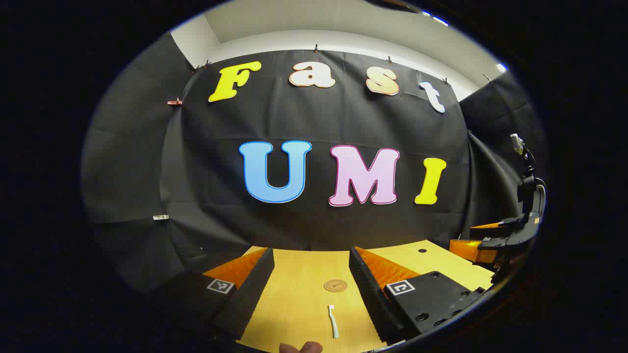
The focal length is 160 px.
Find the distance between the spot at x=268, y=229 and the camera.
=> ~756 millimetres
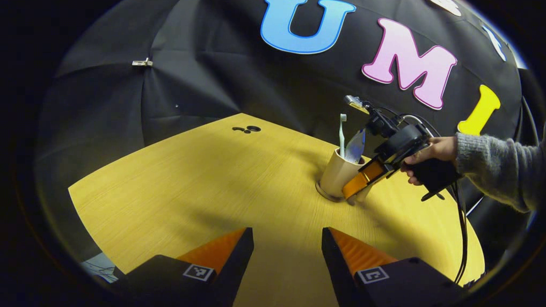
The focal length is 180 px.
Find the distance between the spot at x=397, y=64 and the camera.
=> ~392 millimetres
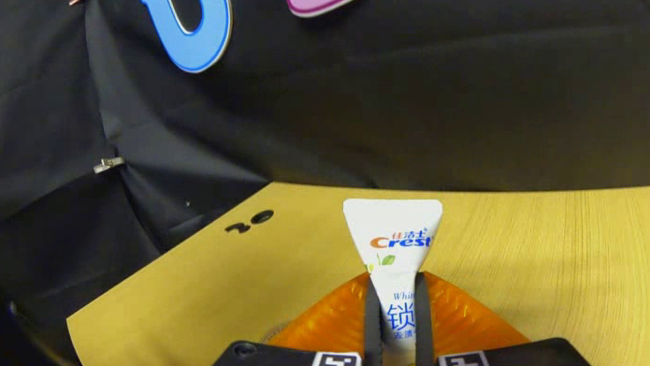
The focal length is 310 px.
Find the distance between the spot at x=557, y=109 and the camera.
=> ~230 millimetres
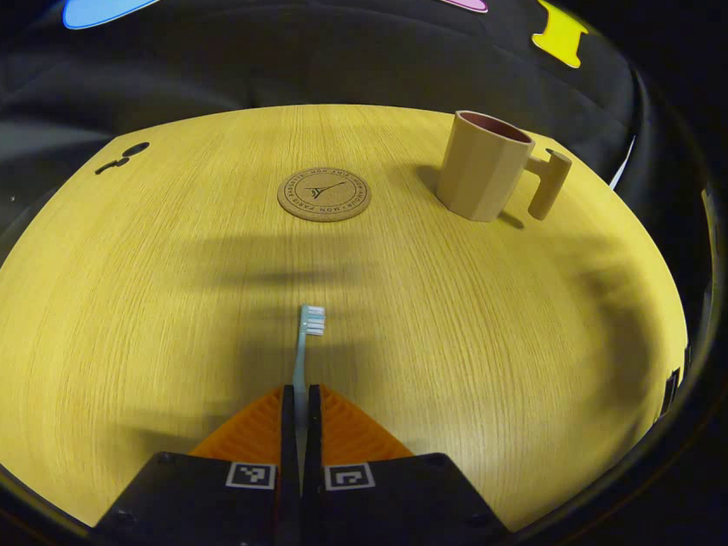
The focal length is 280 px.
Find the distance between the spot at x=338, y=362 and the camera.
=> ~158 millimetres
